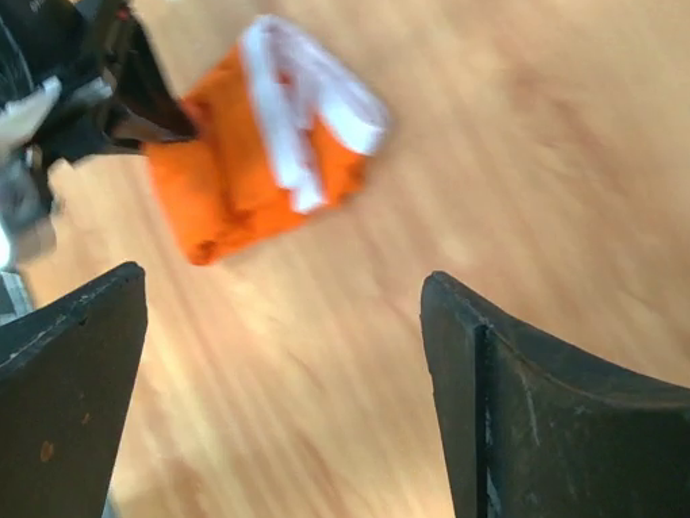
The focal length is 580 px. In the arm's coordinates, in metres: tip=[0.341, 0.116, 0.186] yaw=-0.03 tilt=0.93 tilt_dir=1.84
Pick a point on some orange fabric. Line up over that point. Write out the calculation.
Orange fabric: at (225, 204)
Spot straight below the gripper: (422, 238)
Offset right in the picture ≈ -0.111 m
Offset up in the picture ≈ 0.020 m
Picture right, in the arm's axes = (cos(yaw), sin(yaw)) = (cos(-0.03), sin(-0.03)) = (1.000, -0.030)
Picture up, in the arm's axes = (-sin(yaw), cos(yaw)) = (0.030, 1.000)
Move = offset right × picture right + offset up × picture up = -0.111 × (1.000, -0.030) + 0.020 × (0.030, 1.000) = (-0.110, 0.023) m
Goal = tip + move = (0.341, 0.116) + (-0.110, 0.023) = (0.231, 0.139) m
Distance to move = √((-0.110)² + 0.023²) = 0.112 m
Already lined up (within 0.02 m)? 0.112 ≥ 0.02, so no
